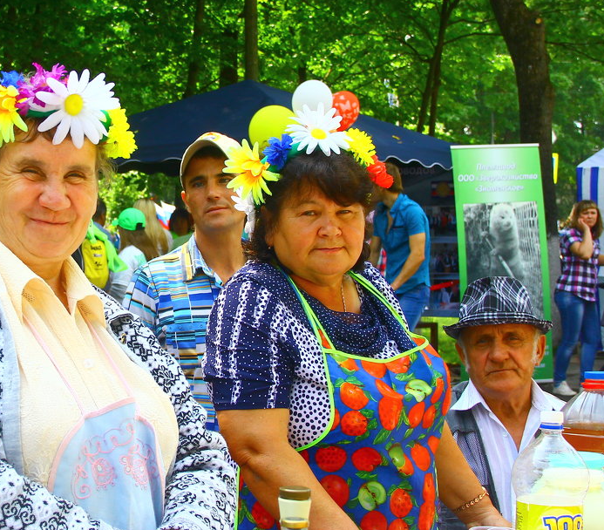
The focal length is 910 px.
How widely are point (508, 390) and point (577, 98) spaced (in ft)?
89.3

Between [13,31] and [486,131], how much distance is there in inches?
887

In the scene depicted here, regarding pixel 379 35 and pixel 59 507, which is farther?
pixel 379 35

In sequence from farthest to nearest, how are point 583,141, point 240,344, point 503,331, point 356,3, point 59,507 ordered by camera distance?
point 583,141
point 356,3
point 503,331
point 240,344
point 59,507

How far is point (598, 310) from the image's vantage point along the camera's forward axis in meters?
10.2

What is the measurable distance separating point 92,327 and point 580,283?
8.43 metres

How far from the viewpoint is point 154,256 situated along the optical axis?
28.7 feet

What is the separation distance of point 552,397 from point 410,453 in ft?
3.30

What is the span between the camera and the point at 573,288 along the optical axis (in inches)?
388

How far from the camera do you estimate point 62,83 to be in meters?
2.06

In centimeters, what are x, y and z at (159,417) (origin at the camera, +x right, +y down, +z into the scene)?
(-33, 35, 208)

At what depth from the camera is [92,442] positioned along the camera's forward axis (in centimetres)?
186

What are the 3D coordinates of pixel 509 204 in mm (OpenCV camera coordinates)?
(2229, -650, 9788)

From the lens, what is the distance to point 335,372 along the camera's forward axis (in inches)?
101

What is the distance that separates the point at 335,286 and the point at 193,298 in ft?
3.02

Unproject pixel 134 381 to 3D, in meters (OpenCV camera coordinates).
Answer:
(-0.39, 0.27, 2.10)

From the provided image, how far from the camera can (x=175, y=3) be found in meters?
11.5

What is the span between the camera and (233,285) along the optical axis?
2774 mm

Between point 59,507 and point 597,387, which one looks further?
point 597,387

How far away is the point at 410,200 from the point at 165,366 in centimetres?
714

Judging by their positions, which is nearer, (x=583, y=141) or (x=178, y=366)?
(x=178, y=366)

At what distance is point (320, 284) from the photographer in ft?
9.37

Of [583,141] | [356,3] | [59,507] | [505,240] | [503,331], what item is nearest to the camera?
[59,507]
